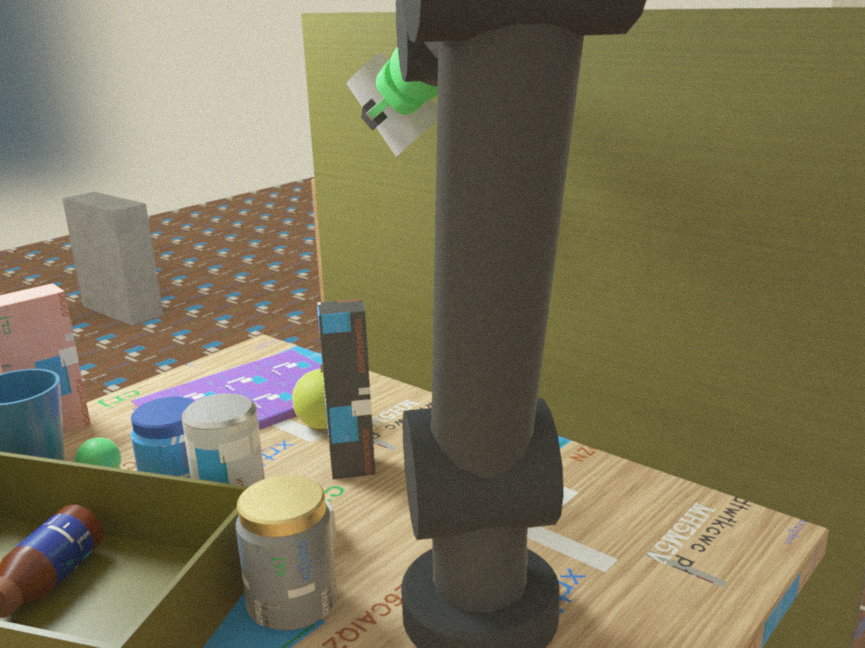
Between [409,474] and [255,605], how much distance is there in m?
0.167

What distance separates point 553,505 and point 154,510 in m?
0.378

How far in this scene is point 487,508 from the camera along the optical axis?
59.4cm

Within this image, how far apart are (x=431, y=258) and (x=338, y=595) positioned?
57.5cm

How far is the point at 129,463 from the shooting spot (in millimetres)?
929

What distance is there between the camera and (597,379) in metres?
1.066

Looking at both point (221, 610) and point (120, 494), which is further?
point (120, 494)

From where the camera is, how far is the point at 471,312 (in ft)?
1.641

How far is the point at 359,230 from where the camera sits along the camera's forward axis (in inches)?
49.85

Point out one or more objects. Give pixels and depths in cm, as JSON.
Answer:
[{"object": "bottle", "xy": [47, 556], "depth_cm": 70.8}, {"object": "jar", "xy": [286, 552], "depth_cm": 64.5}]

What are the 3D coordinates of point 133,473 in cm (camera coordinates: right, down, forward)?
(-26.6, 13.3, 76.4)

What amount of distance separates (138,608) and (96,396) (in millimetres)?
2703

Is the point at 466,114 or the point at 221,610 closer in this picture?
the point at 466,114

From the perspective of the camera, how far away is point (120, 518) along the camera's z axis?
0.788 metres

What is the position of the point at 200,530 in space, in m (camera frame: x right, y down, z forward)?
(-0.207, 0.184, 0.765)

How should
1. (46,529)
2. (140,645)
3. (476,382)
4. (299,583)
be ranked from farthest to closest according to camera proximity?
(46,529) → (299,583) → (140,645) → (476,382)

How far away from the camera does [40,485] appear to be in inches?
31.57

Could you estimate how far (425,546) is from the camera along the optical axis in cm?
77.4
